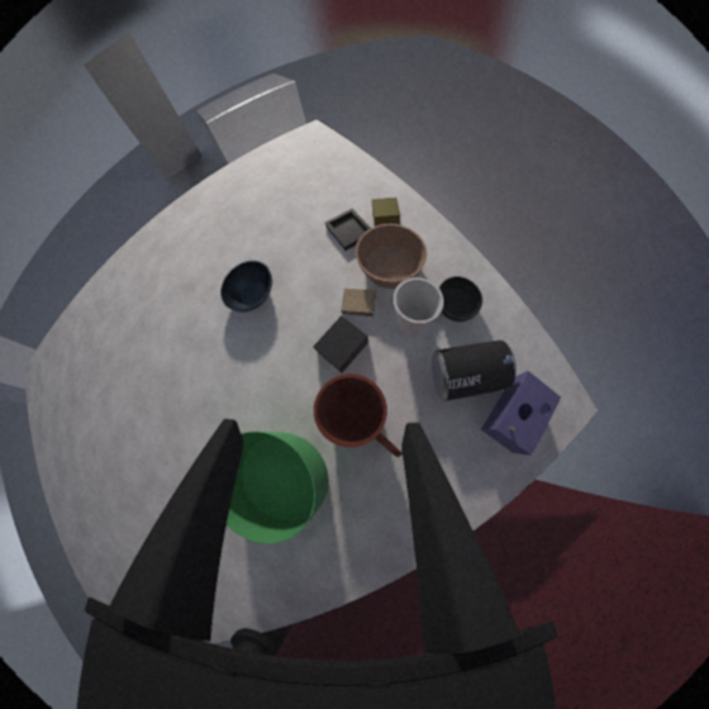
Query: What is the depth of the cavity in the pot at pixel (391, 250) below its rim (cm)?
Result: 4.2
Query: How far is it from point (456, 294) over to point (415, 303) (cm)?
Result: 7.9
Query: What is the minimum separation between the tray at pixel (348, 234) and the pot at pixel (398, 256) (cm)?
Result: 2.2
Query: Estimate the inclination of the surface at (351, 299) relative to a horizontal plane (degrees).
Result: 0
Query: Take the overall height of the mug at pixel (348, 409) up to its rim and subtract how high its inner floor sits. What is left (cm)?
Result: 9.5
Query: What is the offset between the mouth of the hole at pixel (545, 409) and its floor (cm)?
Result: 0.5
